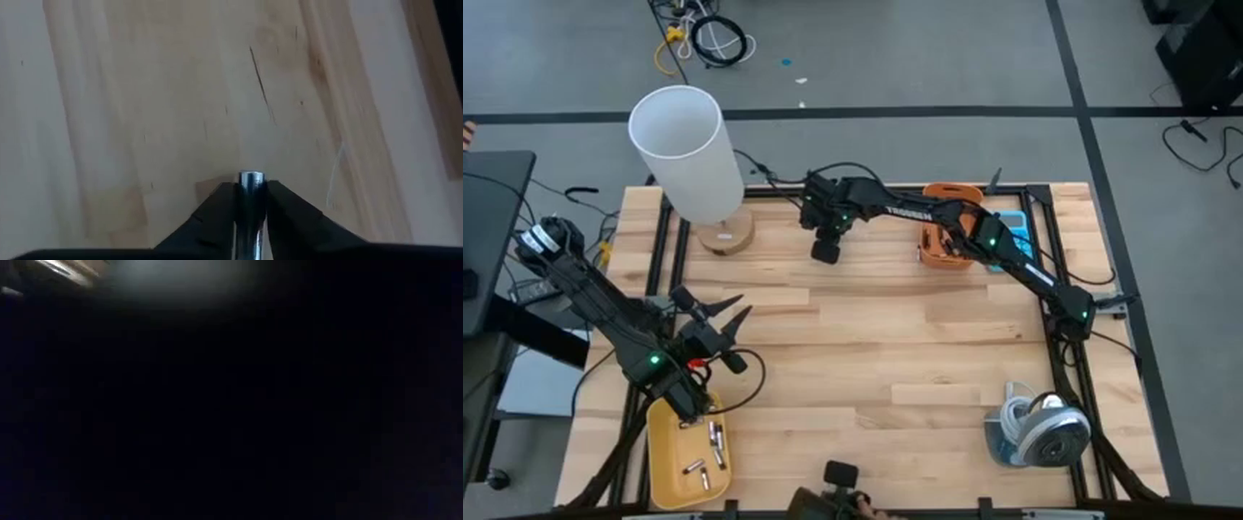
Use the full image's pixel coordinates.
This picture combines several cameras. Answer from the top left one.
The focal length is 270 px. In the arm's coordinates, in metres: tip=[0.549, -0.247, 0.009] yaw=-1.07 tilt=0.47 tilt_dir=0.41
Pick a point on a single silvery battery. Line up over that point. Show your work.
Single silvery battery: pixel (250, 213)
Spot straight below the gripper: (242, 193)
Gap right in the picture ≈ 0.002 m
Gap up in the picture ≈ -0.008 m
Picture right, in the arm's axes = (cos(yaw), sin(yaw)) = (cos(-1.07), sin(-1.07)) = (0.480, -0.877)
Picture up, in the arm's axes = (-sin(yaw), cos(yaw)) = (0.877, 0.480)
Move = gap right × picture right + gap up × picture up = 0.002 × (0.480, -0.877) + (-0.008) × (0.877, 0.480) = (-0.006, -0.006) m
Target = tip + move = (0.549, -0.247) + (-0.006, -0.006) = (0.543, -0.253) m
Length of the move = √((-0.006)² + (-0.006)²) = 0.008 m
Already lined up (within 0.02 m)? 0.008 < 0.02, so yes
